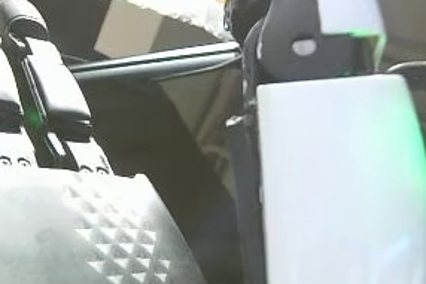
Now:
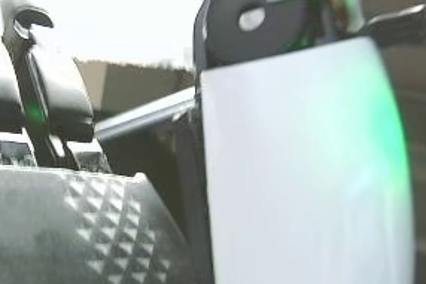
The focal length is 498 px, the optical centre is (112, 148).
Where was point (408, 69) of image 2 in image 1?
out of view
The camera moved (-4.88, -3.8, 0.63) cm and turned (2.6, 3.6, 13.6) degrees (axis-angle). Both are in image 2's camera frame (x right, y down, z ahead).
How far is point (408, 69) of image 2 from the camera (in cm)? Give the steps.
Match in image 1: out of view, so can't triangulate
Depth: about 199.3 cm
